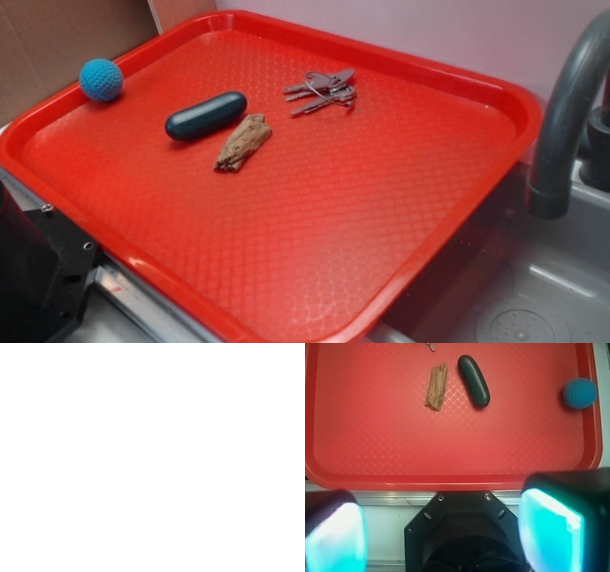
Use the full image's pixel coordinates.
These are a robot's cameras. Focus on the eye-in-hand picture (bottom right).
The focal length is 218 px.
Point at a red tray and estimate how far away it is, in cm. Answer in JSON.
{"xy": [441, 465], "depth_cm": 28.4}
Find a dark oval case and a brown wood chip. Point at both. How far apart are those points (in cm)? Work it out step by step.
Dark oval case: at (473, 381), depth ≈ 27.6 cm
Brown wood chip: at (436, 387), depth ≈ 27.8 cm
Offset in the image plane ≈ 4.8 cm
Depth offset = 27.8 - 27.6 = 0.2 cm
Distance = sqrt(offset in the image plane^2 + depth offset^2) = sqrt(4.8^2 + 0.2^2) = 4.8 cm
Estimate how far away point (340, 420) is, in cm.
28.8
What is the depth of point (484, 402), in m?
0.27
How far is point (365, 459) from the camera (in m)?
0.28
